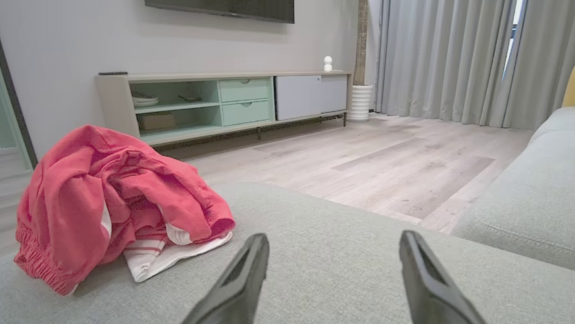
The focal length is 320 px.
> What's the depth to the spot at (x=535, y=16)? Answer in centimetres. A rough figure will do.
Approximately 281 cm.
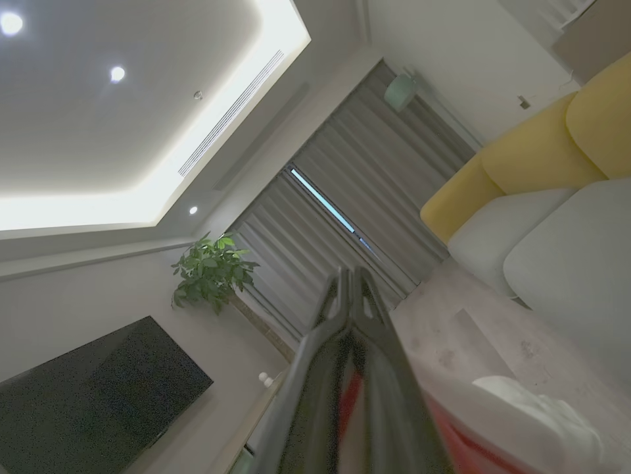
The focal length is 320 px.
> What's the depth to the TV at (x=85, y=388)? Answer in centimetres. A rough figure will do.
Approximately 178 cm.
